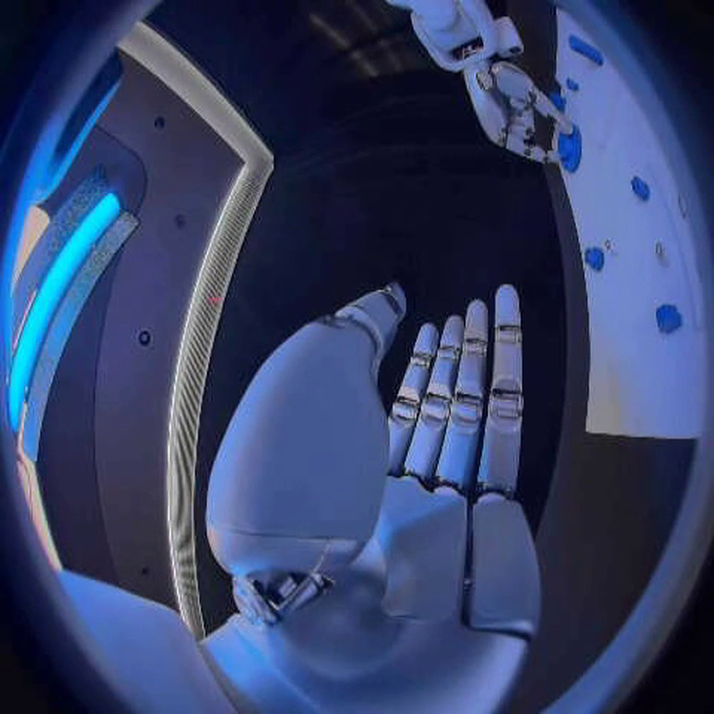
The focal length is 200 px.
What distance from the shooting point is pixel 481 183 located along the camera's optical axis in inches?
20.88

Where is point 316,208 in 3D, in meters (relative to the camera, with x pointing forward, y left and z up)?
(0.801, 0.199, 0.534)

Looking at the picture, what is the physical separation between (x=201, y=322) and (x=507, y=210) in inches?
54.42

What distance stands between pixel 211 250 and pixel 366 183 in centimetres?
88.8

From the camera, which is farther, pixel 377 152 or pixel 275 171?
pixel 275 171

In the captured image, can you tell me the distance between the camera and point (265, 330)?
2.441 feet

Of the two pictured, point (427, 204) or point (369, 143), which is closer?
point (427, 204)

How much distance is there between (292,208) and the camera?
87.4cm

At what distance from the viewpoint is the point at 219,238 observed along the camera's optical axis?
3.029 ft

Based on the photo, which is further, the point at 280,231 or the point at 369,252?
the point at 280,231

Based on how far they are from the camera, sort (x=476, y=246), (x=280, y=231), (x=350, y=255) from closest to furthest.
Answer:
1. (x=476, y=246)
2. (x=350, y=255)
3. (x=280, y=231)

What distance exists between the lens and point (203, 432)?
792mm

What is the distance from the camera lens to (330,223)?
741 millimetres

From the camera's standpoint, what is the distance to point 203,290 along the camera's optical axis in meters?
0.864

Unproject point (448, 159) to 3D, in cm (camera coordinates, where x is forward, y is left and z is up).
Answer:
(60.0, -34.5, 62.1)

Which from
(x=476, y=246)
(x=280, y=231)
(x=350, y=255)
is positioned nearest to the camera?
(x=476, y=246)

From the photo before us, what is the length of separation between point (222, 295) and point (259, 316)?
376 mm

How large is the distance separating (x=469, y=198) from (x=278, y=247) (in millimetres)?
799

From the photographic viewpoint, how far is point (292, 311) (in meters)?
0.709

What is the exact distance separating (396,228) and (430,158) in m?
0.338

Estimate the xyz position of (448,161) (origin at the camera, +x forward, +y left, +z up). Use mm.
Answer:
(599, -343, 612)

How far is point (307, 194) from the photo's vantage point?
85.8 cm

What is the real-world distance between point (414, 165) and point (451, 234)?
34.0cm
